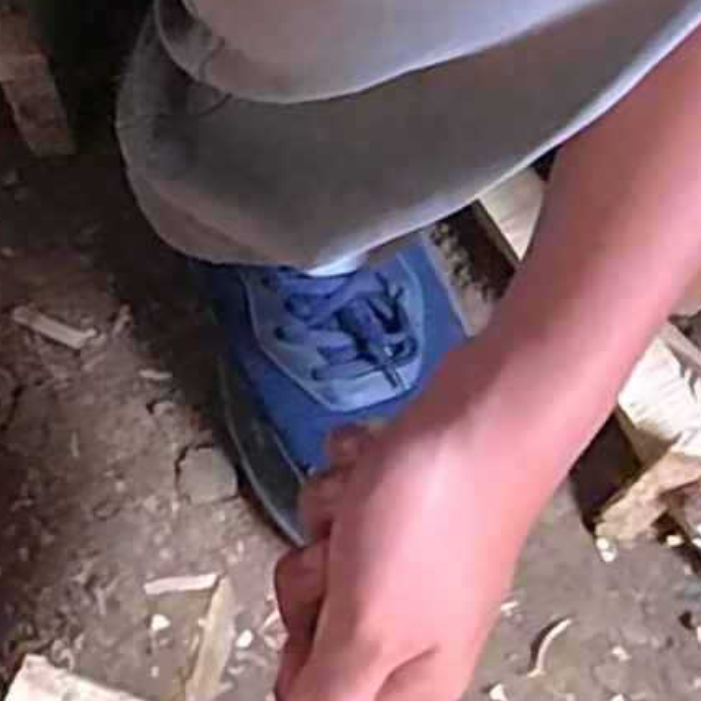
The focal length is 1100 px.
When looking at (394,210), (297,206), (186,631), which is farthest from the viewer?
(186,631)

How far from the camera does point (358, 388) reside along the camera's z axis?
46.2 cm

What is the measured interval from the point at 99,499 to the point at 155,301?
96mm

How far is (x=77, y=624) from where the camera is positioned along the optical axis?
482mm

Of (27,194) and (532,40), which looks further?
(27,194)

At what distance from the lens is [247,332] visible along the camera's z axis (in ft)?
1.516

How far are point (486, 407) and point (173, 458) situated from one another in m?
0.243

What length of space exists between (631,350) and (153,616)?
27.4 centimetres

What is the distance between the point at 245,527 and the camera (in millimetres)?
498

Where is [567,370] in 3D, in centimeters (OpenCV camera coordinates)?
(5.6, 0.5, 28.8)

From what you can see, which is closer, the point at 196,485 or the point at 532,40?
the point at 532,40

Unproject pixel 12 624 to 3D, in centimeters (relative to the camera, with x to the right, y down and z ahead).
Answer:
(-14.3, 11.5, 48.2)

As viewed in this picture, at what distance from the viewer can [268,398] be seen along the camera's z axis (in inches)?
18.37

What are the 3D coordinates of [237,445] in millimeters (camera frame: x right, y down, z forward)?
(-51, 42, 505)

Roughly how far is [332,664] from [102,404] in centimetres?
23.6

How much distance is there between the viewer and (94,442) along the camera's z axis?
50.5cm

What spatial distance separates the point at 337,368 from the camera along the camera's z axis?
45.7cm

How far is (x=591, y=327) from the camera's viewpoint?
0.933 feet

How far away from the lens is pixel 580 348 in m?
0.286

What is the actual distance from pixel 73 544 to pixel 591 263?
298 millimetres

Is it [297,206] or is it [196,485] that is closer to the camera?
[297,206]

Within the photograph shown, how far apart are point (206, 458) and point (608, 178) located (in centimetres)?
27.7

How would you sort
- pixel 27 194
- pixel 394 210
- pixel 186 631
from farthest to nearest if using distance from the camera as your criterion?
pixel 27 194, pixel 186 631, pixel 394 210
